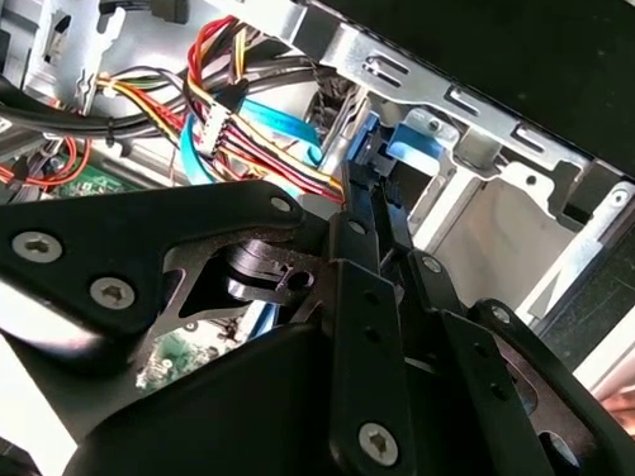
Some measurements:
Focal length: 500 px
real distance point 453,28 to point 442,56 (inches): 0.3
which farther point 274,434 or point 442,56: point 442,56
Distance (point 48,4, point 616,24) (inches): 9.5
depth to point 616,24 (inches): 4.8
